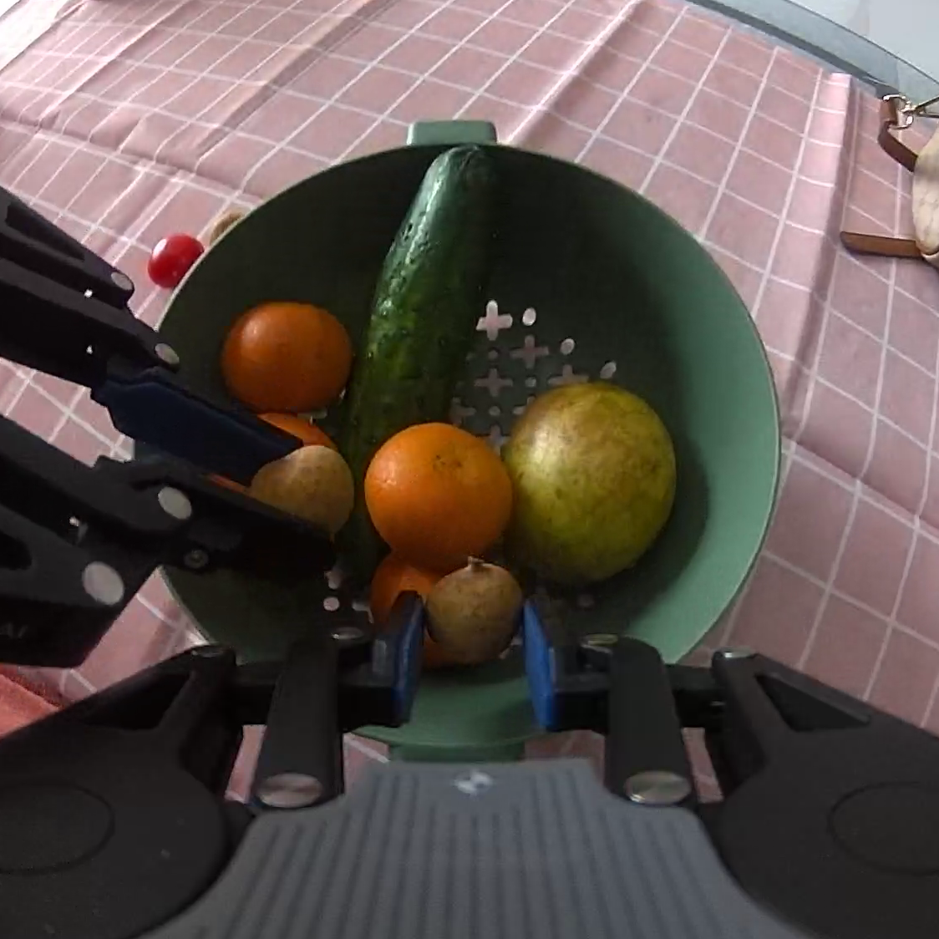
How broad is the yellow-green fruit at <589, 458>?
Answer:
0.051 metres
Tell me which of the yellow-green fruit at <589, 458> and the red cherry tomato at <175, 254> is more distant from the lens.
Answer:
the red cherry tomato
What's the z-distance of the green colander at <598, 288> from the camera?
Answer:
0.232 metres
